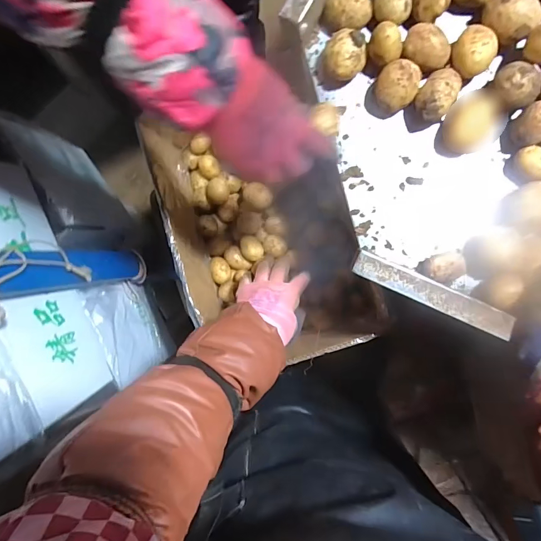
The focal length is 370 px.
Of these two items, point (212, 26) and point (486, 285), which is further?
point (486, 285)

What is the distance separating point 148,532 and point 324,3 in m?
0.510

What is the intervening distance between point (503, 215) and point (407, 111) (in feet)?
0.513

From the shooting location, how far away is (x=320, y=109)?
1.191 feet

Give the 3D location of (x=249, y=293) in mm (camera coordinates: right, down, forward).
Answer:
(-29, 32, 518)

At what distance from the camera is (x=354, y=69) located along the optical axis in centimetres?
40.2

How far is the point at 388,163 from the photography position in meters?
0.429

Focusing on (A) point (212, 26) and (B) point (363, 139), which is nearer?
(A) point (212, 26)

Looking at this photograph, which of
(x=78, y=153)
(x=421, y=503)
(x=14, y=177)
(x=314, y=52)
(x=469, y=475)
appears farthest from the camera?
(x=469, y=475)

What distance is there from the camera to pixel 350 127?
1.420ft

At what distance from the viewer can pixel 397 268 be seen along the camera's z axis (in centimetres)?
38.1

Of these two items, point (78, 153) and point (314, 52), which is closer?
point (314, 52)

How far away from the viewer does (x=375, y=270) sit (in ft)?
1.265

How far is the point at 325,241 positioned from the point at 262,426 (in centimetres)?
31.7

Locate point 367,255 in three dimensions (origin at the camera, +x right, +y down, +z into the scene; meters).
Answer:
(0.102, -0.015, 0.386)

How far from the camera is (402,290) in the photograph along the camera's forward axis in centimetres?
38.2

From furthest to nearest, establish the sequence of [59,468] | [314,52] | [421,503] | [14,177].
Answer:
[14,177] > [314,52] > [421,503] > [59,468]

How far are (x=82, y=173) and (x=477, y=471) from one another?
4.373ft

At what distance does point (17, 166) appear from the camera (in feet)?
2.078

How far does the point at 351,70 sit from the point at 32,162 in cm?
57.9

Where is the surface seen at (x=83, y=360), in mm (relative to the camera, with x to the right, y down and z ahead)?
(-296, 144, 584)

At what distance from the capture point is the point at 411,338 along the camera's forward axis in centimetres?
124.9

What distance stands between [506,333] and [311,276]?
32.4 centimetres
